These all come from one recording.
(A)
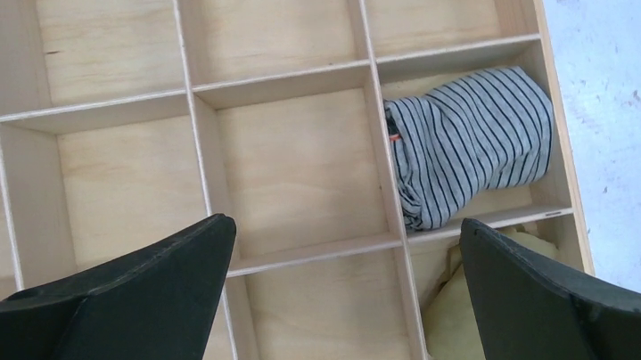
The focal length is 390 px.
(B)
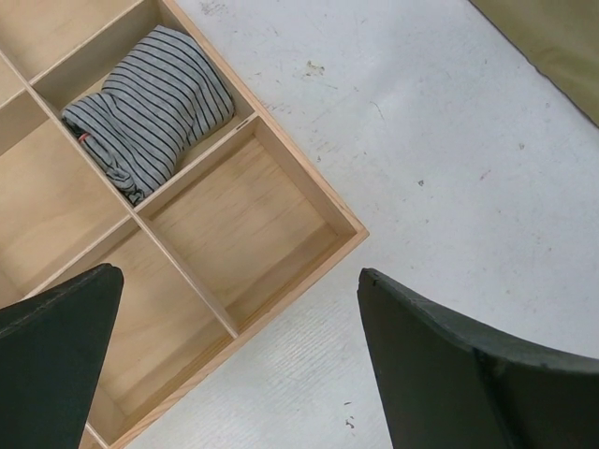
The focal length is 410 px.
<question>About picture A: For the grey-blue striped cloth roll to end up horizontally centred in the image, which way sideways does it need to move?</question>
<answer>Left</answer>
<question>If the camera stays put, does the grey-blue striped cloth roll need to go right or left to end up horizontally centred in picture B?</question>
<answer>Right</answer>
